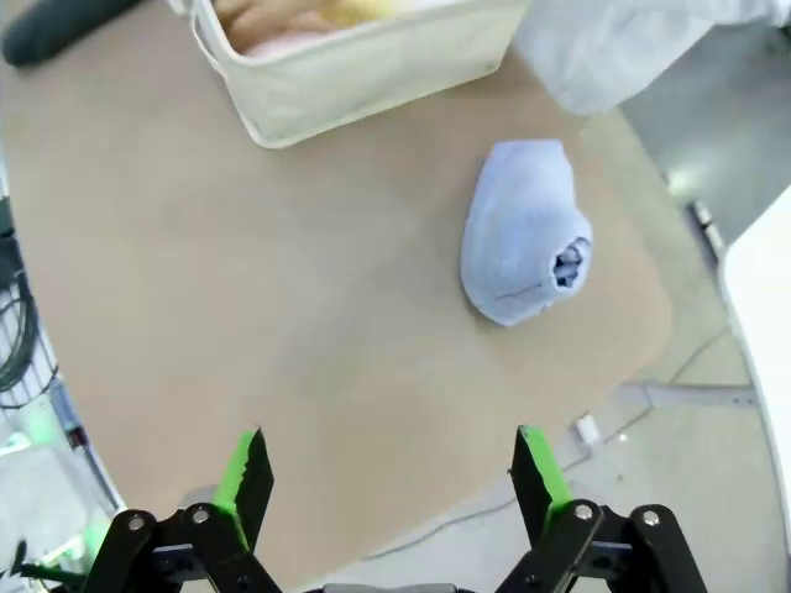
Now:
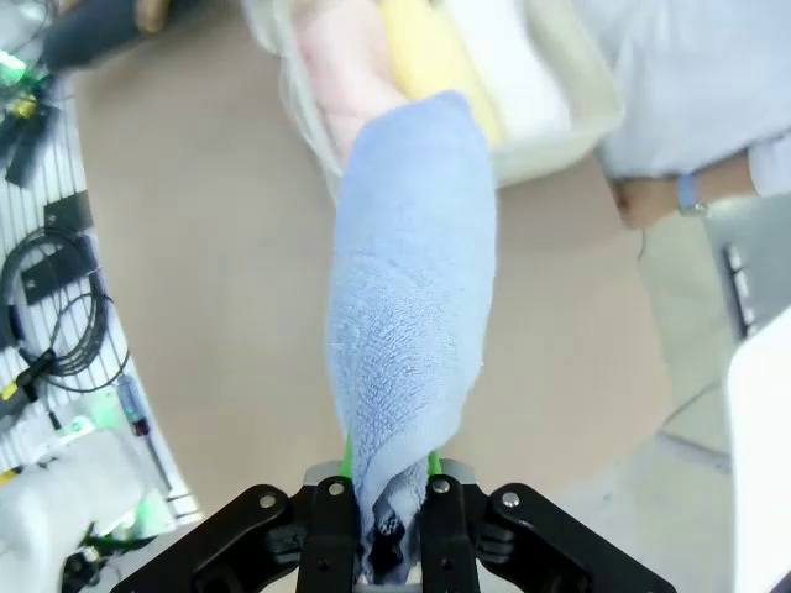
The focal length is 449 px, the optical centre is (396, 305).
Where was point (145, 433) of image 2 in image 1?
[82, 442]
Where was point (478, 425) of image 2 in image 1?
[449, 358]
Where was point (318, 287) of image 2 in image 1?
[236, 220]
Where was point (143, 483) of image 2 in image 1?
[87, 504]
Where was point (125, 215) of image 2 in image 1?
[38, 186]
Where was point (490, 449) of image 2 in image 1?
[468, 386]
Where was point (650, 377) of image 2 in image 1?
[641, 282]
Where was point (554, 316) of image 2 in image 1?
hidden
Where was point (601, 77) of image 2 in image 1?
out of view
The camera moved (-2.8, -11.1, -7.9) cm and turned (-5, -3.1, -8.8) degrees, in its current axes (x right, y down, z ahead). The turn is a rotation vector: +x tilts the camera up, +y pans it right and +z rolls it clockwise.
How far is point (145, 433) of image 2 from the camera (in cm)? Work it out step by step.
Same point in image 1: (82, 442)
Lens distortion: too large to triangulate
Depth ≈ 56.1 cm
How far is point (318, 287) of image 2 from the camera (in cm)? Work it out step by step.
Same point in image 1: (236, 220)
Lens distortion: too large to triangulate
Depth ≈ 46.2 cm
